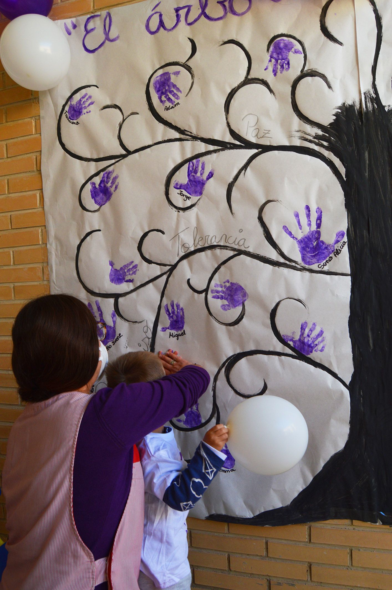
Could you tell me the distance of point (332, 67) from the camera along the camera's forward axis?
1206mm

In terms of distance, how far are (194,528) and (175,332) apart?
26.1 inches

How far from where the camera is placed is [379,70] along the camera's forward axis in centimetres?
117

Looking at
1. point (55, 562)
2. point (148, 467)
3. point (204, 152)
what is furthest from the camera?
point (204, 152)

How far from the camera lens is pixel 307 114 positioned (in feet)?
4.05

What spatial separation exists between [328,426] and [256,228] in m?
0.63

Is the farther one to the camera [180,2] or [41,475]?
[180,2]

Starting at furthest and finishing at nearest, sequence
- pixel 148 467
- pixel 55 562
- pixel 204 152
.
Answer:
1. pixel 204 152
2. pixel 148 467
3. pixel 55 562

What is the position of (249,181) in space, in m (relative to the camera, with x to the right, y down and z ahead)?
(0.17, -0.36, 1.29)

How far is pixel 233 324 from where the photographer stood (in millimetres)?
1309

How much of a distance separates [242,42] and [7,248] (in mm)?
1135

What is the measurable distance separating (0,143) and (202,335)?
1.13 m

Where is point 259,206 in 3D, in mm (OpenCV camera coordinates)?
(196, -274, 1275)

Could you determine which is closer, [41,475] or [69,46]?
[41,475]

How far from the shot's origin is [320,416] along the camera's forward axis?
48.2 inches

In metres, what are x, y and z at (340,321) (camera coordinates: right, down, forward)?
(0.42, 0.08, 1.21)

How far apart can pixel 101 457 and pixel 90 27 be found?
1433 millimetres

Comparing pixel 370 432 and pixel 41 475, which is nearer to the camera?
pixel 41 475

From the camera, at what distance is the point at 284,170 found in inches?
49.3

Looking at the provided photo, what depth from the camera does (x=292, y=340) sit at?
1249 mm

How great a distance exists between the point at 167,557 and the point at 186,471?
0.27 m

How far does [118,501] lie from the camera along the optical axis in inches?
37.0

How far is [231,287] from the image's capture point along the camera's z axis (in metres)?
1.31
